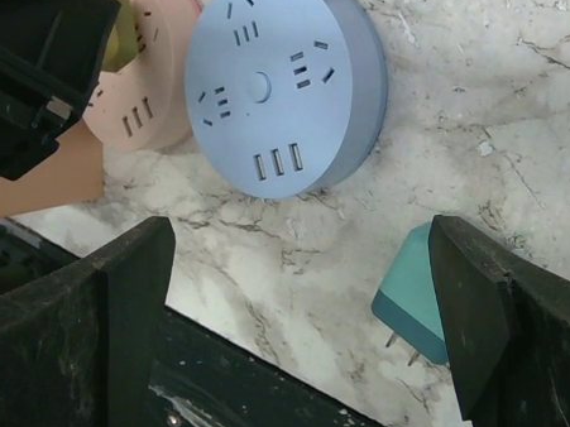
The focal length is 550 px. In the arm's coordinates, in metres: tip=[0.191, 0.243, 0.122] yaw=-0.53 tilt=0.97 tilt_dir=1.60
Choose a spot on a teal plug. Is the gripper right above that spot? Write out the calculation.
Teal plug: pixel (403, 302)
Where the gripper would land: (466, 181)
Error right in the image: about -0.015 m
Error up in the image: about -0.049 m
Image right, in the arm's axes = (cos(yaw), sin(yaw)) = (cos(-0.53), sin(-0.53)) = (0.863, -0.506)
Image up, in the arm's axes = (-sin(yaw), cos(yaw)) = (0.506, 0.863)
Move = error right * image right + error up * image up = -0.015 * (0.863, -0.506) + (-0.049) * (0.506, 0.863) = (-0.038, -0.035) m
Target = tip + move = (0.191, 0.243) + (-0.038, -0.035) = (0.153, 0.208) m
Distance to move = sqrt((-0.038)^2 + (-0.035)^2) = 0.052 m
Lined up (within 0.02 m)? 0.052 >= 0.02, so no
